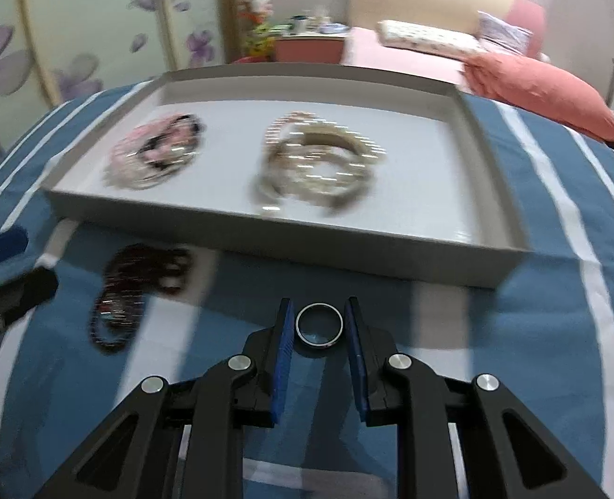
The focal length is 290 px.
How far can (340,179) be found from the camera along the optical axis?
16.5cm

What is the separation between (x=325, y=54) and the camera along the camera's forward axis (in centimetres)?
154.0

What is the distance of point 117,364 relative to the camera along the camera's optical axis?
11.5 cm

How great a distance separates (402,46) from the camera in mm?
1279

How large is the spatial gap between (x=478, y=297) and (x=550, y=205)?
0.412 ft

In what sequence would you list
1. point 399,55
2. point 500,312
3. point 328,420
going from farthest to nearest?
point 399,55 → point 500,312 → point 328,420

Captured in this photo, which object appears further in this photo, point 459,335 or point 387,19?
point 387,19

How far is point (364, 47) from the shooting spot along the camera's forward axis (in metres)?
1.278

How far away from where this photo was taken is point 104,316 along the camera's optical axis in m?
0.129

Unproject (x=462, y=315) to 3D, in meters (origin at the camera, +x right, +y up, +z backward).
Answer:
(0.076, -0.033, -0.125)

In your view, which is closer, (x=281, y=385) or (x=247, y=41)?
(x=281, y=385)

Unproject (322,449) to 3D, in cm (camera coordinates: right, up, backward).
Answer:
(0.5, -8.0, -9.5)

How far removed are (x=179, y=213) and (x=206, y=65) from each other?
1938 millimetres

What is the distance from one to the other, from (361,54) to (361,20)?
0.667m

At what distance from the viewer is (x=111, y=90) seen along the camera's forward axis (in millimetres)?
361

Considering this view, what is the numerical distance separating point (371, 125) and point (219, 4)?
2085 mm

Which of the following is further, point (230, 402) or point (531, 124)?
point (531, 124)

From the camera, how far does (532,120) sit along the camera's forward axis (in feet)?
0.847

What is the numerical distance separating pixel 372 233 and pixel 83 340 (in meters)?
0.163

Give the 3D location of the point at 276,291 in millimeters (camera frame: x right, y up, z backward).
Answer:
(-15, -20, -139)

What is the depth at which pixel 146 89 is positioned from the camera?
9.82 inches

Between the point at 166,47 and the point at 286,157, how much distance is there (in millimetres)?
1558

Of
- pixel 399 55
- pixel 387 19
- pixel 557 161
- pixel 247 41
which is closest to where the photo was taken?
pixel 557 161
